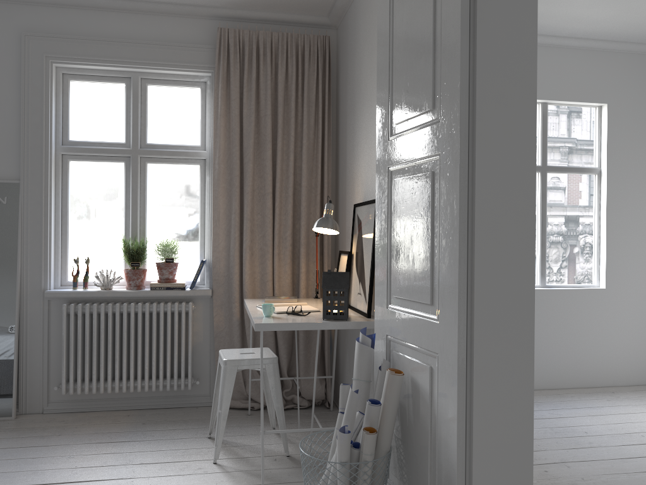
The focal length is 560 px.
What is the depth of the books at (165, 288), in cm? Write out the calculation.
Edge pixels: (150, 287), (185, 287)
Actual span ≈ 25.1 cm
Span in pixels = 185 - 150 = 35 px
Depth = focal length × actual span / span in pixels = 560 × 25.1 / 35 = 401.6 cm
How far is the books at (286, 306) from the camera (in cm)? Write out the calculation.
Edge pixels: (257, 308), (319, 308)
Actual span ≈ 35.2 cm
Span in pixels = 319 - 257 = 62 px
Depth = focal length × actual span / span in pixels = 560 × 35.2 / 62 = 317.9 cm
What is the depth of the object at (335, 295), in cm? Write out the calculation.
Edge pixels: (335, 271), (333, 320)
Actual span ≈ 24.4 cm
Span in pixels = √((335 - 333)² + (320 - 271)²) = 49 px
Depth = focal length × actual span / span in pixels = 560 × 24.4 / 49 = 278.9 cm
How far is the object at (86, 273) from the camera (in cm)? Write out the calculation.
Edge pixels: (88, 257), (84, 289)
Actual span ≈ 21.7 cm
Span in pixels = √((88 - 84)² + (289 - 257)²) = 32 px
Depth = focal length × actual span / span in pixels = 560 × 21.7 / 32 = 379.8 cm
